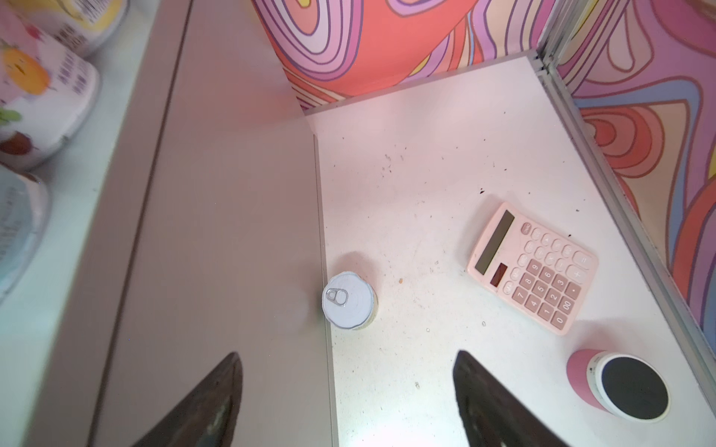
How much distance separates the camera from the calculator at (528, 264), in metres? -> 0.352 m.
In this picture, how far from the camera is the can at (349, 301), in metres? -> 0.354 m.
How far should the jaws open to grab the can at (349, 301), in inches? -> 3.1 in.
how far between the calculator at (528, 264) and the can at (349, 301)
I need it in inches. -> 10.1 in.
